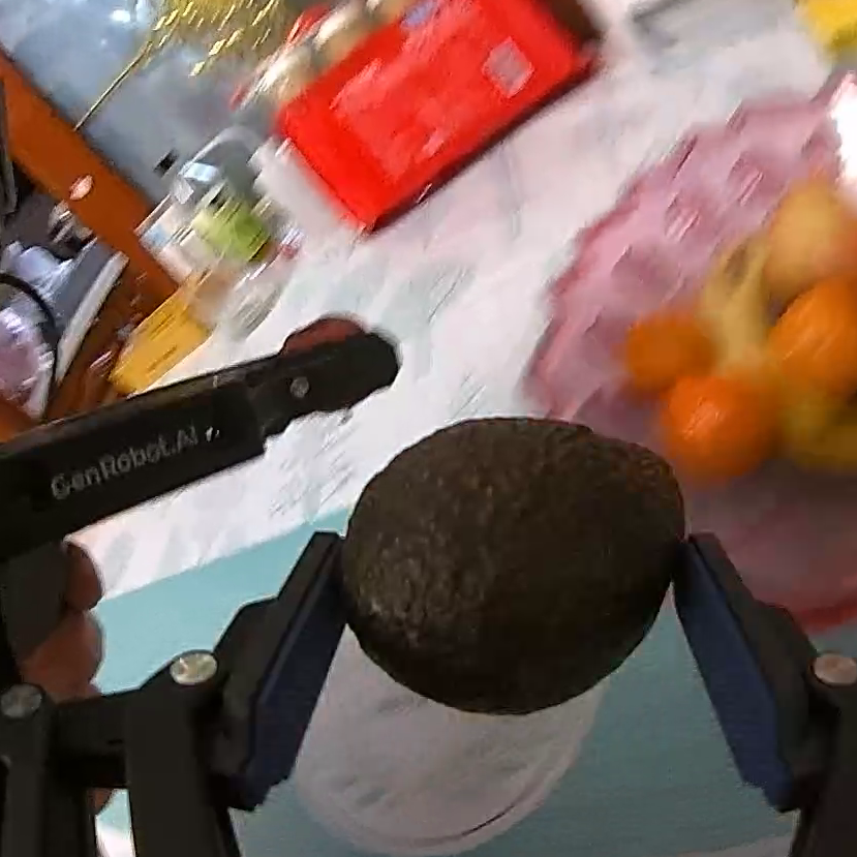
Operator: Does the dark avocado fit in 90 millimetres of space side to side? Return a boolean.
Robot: true
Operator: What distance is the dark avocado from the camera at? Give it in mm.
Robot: 91 millimetres
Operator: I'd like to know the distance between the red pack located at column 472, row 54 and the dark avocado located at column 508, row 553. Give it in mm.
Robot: 568 millimetres
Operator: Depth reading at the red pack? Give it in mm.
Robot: 549 millimetres
